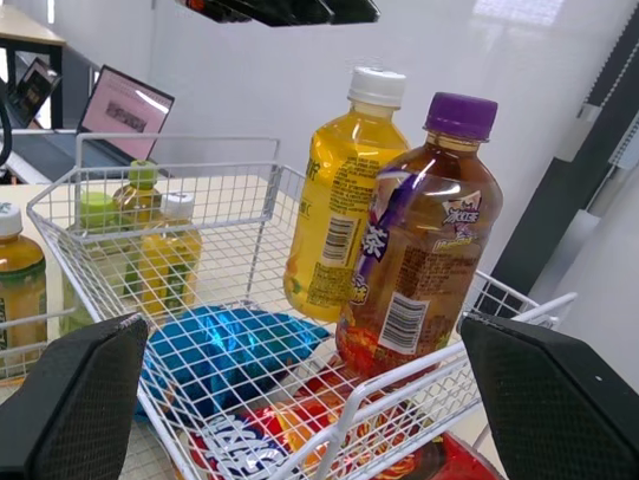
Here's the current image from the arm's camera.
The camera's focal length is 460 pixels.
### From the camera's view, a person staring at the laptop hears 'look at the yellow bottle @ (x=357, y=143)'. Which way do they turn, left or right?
Right

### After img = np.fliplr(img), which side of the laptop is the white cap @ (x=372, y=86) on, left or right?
Left

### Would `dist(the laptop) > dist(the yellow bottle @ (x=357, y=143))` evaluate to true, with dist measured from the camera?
Yes

